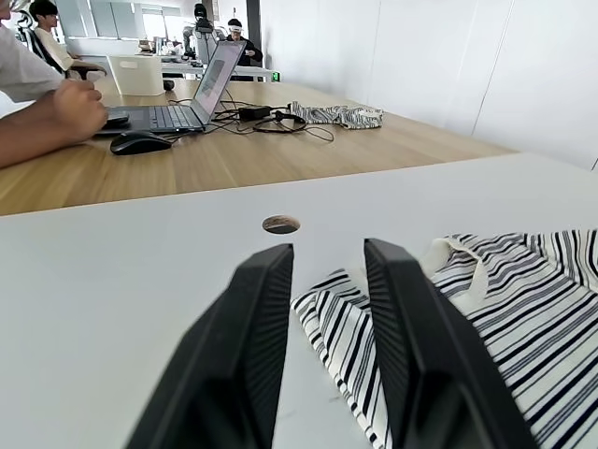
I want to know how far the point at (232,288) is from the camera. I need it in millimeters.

68

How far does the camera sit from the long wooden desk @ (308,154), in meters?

0.635

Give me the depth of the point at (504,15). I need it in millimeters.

897

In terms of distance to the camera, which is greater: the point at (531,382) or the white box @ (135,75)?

white box @ (135,75)

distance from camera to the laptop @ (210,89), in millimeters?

768

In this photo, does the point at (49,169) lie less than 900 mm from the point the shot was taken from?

Yes.

